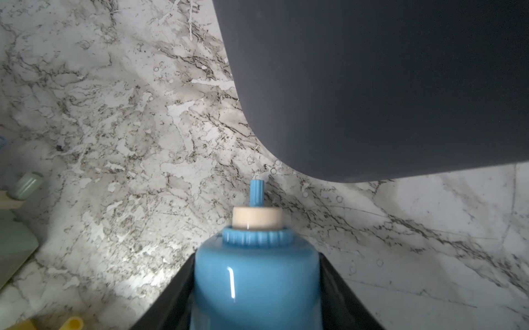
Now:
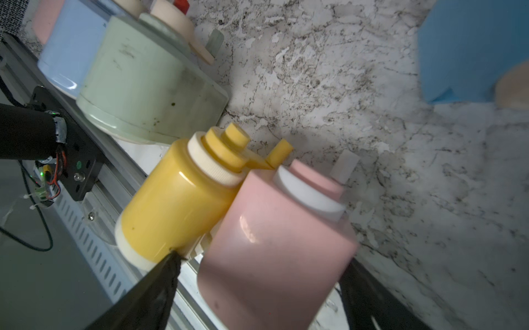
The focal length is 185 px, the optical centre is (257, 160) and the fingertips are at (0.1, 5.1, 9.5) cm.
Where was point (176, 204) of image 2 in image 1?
out of view
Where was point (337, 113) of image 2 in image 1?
[150, 286]
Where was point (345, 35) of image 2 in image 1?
[172, 206]
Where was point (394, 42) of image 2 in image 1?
[207, 226]
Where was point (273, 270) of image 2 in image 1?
out of view
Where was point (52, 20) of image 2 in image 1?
out of view
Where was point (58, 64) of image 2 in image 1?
out of view
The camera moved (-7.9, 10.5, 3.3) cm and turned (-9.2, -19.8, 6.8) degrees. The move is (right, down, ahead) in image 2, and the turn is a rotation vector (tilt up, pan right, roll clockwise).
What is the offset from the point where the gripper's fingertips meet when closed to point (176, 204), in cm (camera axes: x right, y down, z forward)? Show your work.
Same point in image 1: out of view, so can't triangulate
Depth ≈ 8.8 cm
Right of the camera = (x - centre x) · depth / focal length = (176 - 257) · 8.8 / 185 = -3.9 cm
Down from the camera = (y - centre y) · depth / focal length = (204 - 160) · 8.8 / 185 = 2.1 cm
Offset = (right, down, depth) - fingertips = (-3.9, 2.1, 8.8) - (0.1, 5.1, 9.5) = (-4.0, -3.0, -0.7) cm
Between the fingers? no
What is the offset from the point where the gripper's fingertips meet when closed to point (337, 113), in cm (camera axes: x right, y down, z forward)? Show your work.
Same point in image 1: (150, 286)
Lens distortion: small, but non-square pixels can throw off triangulation
Depth ≈ 14.2 cm
Right of the camera ≈ 6.1 cm
Down from the camera ≈ -3.4 cm
Offset = (right, down, depth) - fingertips = (6.1, -3.4, 14.2) - (0.1, 5.1, 9.5) = (6.0, -8.5, 4.7) cm
Between the fingers? no
